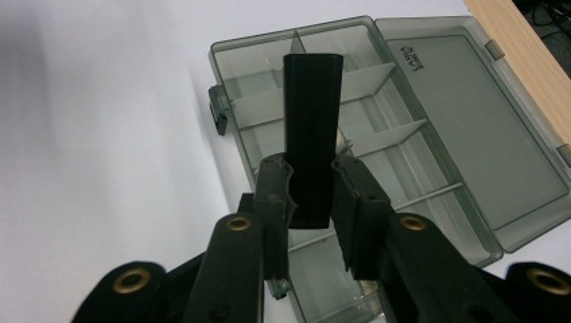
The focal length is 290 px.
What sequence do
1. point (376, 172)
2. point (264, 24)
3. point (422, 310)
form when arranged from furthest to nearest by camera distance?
point (264, 24)
point (376, 172)
point (422, 310)

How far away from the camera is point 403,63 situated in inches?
9.88

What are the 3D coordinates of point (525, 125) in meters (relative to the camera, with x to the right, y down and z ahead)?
(0.214, -0.031, 0.258)

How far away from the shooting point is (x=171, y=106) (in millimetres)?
226

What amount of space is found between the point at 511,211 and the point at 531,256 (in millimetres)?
38

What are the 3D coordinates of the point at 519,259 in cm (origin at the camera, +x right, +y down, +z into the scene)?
(17.7, 7.4, 21.9)

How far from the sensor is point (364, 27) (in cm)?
23.8

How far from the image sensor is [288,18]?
0.274m

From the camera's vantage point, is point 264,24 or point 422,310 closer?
point 422,310

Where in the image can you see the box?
(443,121)

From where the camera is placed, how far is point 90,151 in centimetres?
20.6

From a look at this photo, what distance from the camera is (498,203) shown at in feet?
0.726

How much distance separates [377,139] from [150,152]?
0.161 metres

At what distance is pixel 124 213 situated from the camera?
0.637 feet

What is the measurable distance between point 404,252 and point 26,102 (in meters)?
0.268

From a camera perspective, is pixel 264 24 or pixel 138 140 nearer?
pixel 138 140

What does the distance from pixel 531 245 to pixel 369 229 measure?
0.232 m

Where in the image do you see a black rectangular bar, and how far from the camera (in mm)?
(311, 106), 77 mm

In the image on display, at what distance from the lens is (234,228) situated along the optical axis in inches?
2.68
